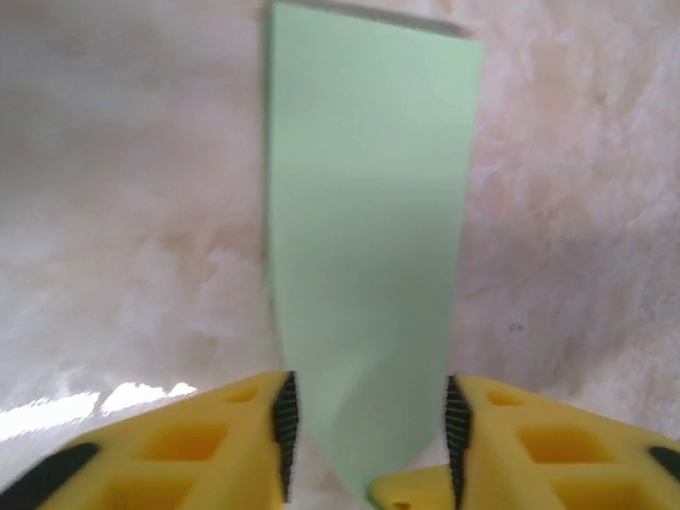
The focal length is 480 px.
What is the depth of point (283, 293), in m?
0.18
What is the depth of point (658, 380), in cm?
49.1
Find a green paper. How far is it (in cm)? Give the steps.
Pixel: (372, 100)
Opposite edges: (328, 461), (377, 22)
Span in the image = √((377 - 328)² + (461 - 22)²) = 442 px
True span ≈ 18.3 cm
Distance from the camera = focal length · true span / span in the image = 480 · 18.3 / 442 = 19.9 cm
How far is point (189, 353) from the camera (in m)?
0.16
